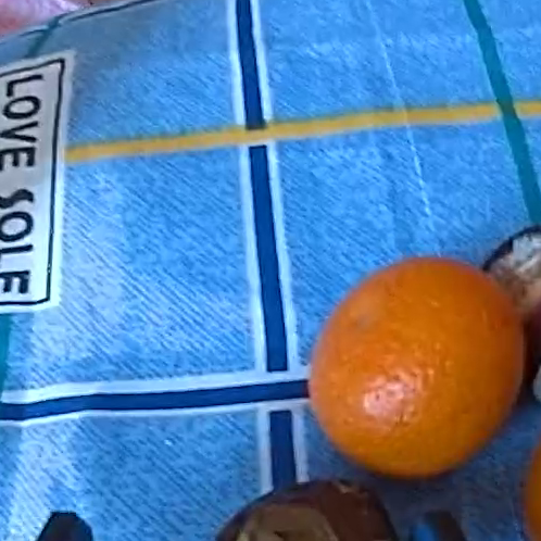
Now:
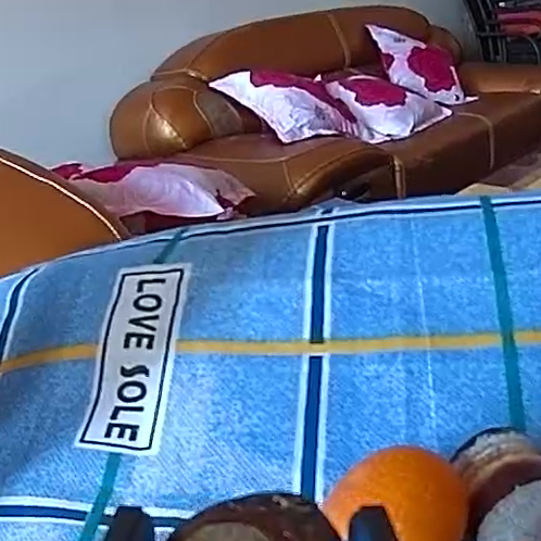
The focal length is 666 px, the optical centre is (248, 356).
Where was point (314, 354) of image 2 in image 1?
[255, 144]
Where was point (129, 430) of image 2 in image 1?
[18, 279]
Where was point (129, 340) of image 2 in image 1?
[3, 159]
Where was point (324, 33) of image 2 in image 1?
out of view
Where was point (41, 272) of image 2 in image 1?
out of view
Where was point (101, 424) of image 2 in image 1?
out of view
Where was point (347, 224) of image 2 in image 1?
out of view
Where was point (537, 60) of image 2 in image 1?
out of view
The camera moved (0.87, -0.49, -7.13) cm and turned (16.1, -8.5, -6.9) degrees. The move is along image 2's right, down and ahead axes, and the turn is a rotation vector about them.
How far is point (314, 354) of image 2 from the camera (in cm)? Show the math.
Same point in image 1: (255, 144)
Lens distortion: too large to triangulate
Depth ≈ 27.0 cm
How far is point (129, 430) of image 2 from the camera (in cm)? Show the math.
Same point in image 1: (18, 279)
Lens distortion: too large to triangulate
Depth ≈ 26.8 cm
